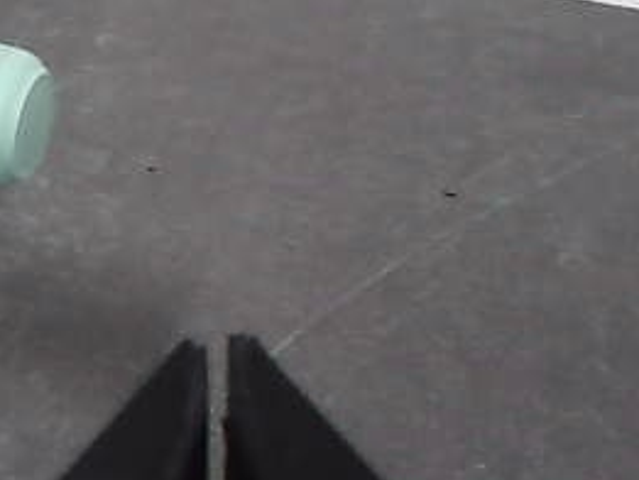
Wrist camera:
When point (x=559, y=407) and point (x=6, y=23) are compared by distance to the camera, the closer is point (x=559, y=407).
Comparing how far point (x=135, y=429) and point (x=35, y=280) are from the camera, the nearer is point (x=135, y=429).
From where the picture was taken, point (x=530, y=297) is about 42 cm away.
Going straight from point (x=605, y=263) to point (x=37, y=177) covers 23 cm.
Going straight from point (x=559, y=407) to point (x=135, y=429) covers 29 cm.
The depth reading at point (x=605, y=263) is 45 cm.
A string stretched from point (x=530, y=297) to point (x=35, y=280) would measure 18 cm.
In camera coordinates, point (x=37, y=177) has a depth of 42 cm.
